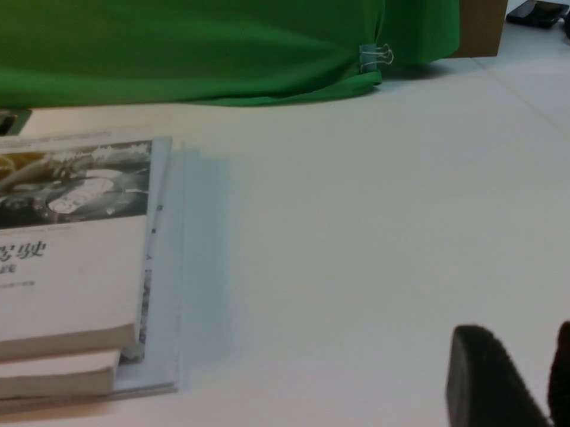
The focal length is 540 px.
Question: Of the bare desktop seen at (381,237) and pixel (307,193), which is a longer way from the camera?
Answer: Pixel (307,193)

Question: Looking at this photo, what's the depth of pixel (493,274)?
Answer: 298 mm

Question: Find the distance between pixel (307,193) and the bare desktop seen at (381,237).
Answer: 74 mm

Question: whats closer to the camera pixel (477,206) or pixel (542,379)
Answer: Pixel (542,379)

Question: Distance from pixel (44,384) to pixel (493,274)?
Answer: 260 mm

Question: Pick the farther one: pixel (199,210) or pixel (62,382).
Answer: Pixel (199,210)

